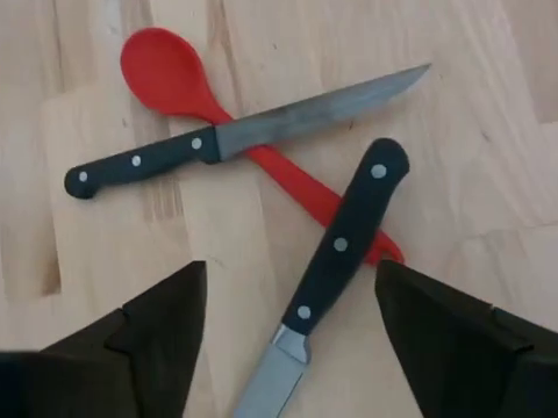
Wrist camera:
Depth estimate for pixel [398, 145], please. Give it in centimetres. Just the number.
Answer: 17
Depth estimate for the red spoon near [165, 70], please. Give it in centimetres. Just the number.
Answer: 22
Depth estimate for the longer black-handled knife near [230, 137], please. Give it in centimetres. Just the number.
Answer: 20
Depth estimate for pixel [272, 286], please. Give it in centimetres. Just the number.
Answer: 21
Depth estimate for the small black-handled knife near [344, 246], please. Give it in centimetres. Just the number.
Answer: 17
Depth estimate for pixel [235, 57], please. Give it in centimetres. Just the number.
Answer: 22
